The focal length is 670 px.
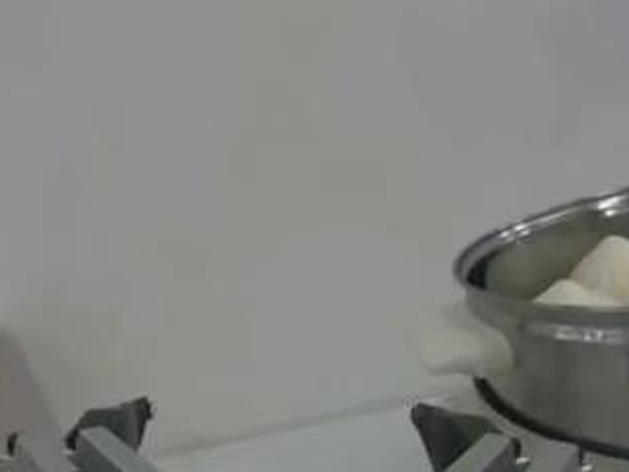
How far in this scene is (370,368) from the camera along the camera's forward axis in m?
0.756

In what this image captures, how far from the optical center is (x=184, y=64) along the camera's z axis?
28.56 inches

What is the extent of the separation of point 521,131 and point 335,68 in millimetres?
205

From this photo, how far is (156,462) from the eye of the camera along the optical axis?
2.478 feet

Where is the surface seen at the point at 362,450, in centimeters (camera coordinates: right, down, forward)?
(4.7, 21.4, 67.5)

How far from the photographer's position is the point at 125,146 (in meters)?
0.737

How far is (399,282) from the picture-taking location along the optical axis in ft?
2.441

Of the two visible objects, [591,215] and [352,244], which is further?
[352,244]

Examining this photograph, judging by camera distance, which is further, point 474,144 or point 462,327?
point 474,144

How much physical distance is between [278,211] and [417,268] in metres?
0.163

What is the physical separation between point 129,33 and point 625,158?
1.771 ft

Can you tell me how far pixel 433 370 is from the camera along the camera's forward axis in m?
0.377

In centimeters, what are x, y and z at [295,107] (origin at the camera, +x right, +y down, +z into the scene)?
(-2.2, -13.8, 72.7)

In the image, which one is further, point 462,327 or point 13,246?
point 13,246

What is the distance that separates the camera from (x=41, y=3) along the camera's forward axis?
72.4 cm

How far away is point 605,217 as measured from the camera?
0.503 meters

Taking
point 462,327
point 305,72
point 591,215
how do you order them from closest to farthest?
point 462,327 < point 591,215 < point 305,72

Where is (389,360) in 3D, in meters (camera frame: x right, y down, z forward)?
(0.081, 0.138, 0.754)

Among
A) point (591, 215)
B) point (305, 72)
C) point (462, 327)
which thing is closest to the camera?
point (462, 327)

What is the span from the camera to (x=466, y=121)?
722mm

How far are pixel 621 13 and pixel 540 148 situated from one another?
0.152 meters

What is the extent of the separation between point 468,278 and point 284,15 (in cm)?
40.8

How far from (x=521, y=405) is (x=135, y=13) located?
0.574m
